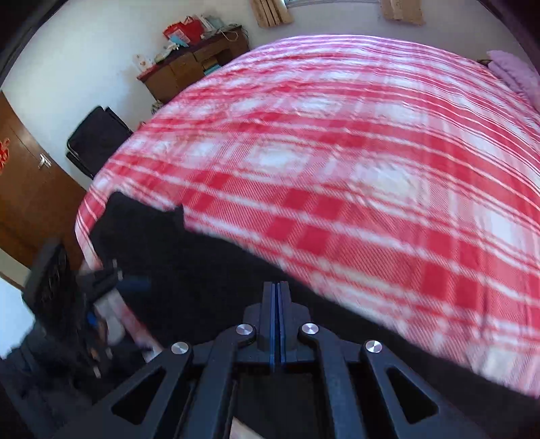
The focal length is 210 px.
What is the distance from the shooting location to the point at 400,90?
0.30 metres

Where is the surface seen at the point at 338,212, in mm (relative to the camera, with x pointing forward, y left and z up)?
(217, -73, 21)

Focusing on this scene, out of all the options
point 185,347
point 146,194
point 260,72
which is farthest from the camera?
point 260,72

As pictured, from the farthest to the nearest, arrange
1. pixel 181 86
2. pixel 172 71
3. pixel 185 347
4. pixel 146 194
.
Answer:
pixel 181 86 → pixel 172 71 → pixel 146 194 → pixel 185 347

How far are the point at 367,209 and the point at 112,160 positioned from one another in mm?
757

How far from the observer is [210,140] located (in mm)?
377

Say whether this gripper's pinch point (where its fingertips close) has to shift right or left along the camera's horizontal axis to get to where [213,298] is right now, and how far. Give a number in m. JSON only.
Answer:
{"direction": "left", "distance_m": 0.063}

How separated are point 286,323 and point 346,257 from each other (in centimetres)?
12.9

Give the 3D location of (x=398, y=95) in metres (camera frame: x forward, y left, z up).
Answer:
(0.295, -0.257, 0.278)

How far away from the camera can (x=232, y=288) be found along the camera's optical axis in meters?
0.20

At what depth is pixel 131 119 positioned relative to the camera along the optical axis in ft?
5.11

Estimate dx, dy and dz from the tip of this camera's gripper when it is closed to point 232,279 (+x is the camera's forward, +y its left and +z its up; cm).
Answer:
(7.8, 4.2, -1.2)

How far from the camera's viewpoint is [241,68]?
0.63m

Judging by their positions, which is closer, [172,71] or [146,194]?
[146,194]

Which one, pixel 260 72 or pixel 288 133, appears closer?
pixel 288 133

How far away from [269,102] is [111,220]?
1.369 feet

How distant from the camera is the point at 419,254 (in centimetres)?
16.3

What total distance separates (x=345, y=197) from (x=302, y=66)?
1.785 ft

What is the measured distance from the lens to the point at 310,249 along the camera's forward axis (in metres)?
0.21

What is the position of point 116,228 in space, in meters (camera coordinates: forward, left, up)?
(0.311, 0.293, 0.007)

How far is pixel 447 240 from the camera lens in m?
0.16

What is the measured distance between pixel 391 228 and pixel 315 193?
9.7 cm

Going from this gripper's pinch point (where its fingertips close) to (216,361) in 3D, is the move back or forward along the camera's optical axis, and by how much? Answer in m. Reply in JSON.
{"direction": "back", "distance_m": 0.070}

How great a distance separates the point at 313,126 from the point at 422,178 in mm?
192

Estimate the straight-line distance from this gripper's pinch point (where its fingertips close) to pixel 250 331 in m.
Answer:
0.06

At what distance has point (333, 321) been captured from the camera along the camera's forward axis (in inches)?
6.35

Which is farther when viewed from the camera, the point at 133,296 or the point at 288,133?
the point at 288,133
